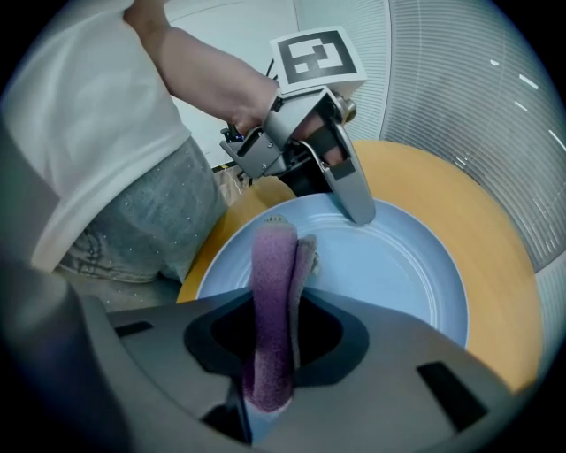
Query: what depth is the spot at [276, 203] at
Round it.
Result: Somewhere near 20 centimetres.
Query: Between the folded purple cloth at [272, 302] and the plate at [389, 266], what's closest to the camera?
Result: The closer one is the folded purple cloth.
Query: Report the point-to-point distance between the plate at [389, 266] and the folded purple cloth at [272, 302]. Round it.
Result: Best guess: 13 centimetres.
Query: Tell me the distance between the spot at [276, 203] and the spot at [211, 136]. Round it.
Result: About 205 centimetres apart.
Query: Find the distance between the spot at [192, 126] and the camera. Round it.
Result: 139 centimetres from the camera.
